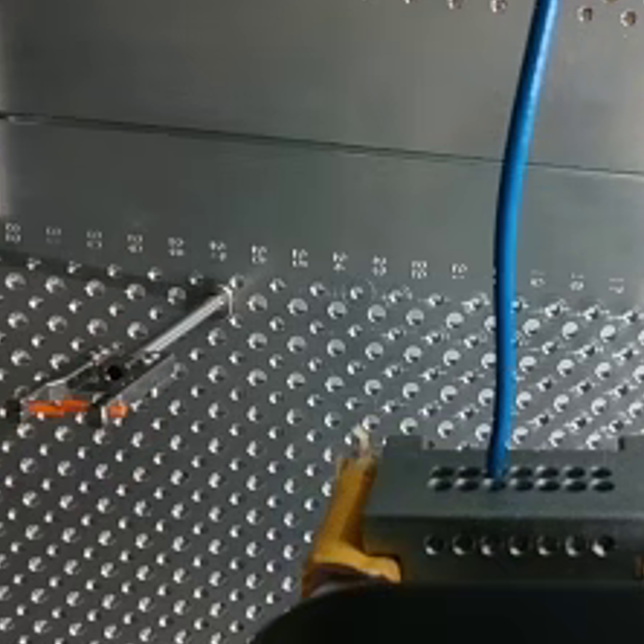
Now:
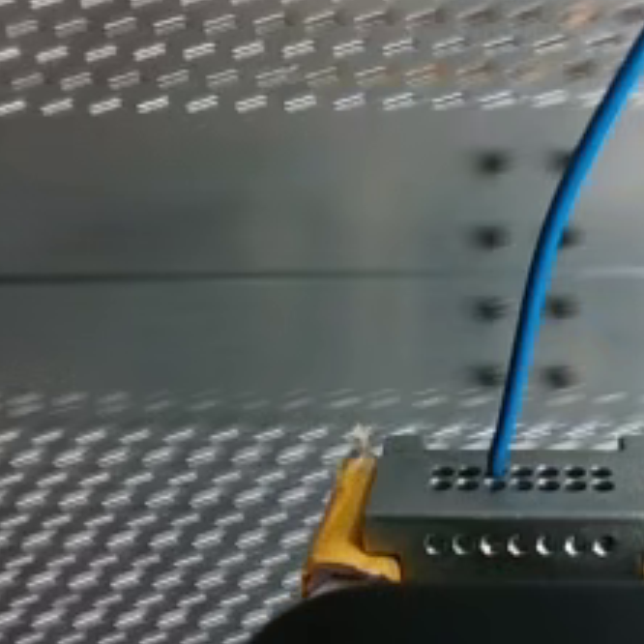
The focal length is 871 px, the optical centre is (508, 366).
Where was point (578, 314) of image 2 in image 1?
out of view
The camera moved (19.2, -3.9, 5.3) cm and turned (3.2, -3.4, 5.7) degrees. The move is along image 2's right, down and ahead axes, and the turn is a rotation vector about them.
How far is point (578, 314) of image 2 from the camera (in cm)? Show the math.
In image 1: out of view, so can't triangulate
Depth ≈ 37.2 cm
